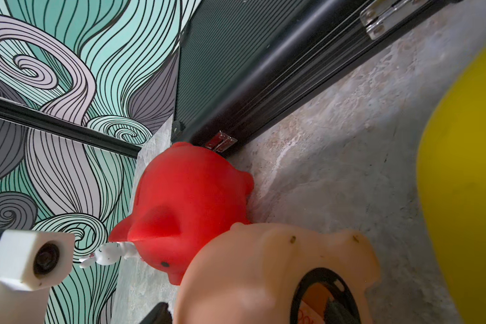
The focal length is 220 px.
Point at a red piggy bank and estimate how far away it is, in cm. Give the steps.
Pixel: (187, 199)
Edges: (150, 265), (223, 158)
Apparent size = sqrt((223 - 150)^2 + (265 - 158)^2) = 130 px
Physical size: about 10.6 cm
Distance from the camera = focal length * physical size / apparent size = 220 * 10.6 / 130 = 17.9 cm
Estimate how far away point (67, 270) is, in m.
0.145
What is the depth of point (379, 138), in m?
0.147
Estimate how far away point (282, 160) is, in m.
0.207
